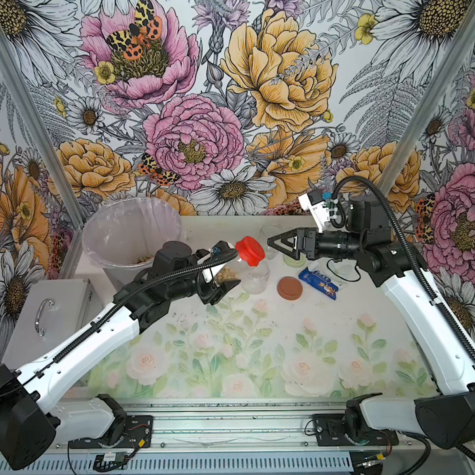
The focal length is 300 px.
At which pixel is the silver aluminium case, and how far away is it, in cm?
(46, 304), 77.0 cm
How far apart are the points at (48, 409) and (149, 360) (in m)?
0.461
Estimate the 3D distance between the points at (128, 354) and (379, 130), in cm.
106.3
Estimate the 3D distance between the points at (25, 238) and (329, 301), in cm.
98.2
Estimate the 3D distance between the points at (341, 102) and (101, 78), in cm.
71.4
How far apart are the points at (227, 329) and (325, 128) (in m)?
0.718
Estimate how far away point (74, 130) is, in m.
0.976
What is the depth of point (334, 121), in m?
0.965
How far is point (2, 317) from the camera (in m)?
0.814
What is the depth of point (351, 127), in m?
0.972
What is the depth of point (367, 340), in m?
0.908
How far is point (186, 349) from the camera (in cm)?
89.3
